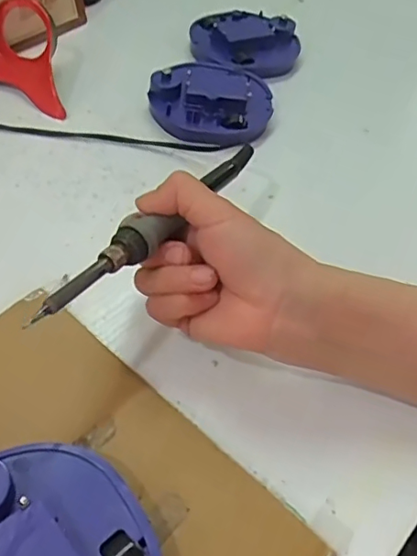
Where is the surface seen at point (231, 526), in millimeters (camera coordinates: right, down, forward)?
(11, 122, 271)

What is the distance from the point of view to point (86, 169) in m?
0.43

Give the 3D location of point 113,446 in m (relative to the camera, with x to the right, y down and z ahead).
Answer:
(-0.051, 0.089, 0.287)

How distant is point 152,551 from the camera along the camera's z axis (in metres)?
0.25

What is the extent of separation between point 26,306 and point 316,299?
17.4cm

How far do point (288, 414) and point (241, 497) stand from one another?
0.06 meters

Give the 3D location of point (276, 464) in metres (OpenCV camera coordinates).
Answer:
(0.036, 0.101, 0.301)

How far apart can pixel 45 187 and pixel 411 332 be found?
27.6 cm

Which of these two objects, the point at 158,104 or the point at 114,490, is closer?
the point at 114,490

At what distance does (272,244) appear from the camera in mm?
283

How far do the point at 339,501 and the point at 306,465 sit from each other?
0.077ft

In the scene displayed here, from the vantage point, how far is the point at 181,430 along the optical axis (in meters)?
0.30

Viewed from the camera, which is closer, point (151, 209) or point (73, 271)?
point (151, 209)

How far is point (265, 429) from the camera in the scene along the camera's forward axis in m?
0.31

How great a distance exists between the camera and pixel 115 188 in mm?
416

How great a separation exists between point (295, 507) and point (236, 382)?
0.247ft

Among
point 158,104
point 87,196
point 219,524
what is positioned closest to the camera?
point 219,524

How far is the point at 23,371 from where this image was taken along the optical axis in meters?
0.31

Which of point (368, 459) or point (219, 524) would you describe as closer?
point (219, 524)

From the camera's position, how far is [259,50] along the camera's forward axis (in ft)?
1.75

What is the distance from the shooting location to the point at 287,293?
27.8 cm

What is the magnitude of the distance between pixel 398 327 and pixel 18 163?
306 millimetres

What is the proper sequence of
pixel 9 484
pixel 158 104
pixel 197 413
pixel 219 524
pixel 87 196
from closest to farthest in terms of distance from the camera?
pixel 9 484 → pixel 219 524 → pixel 197 413 → pixel 87 196 → pixel 158 104
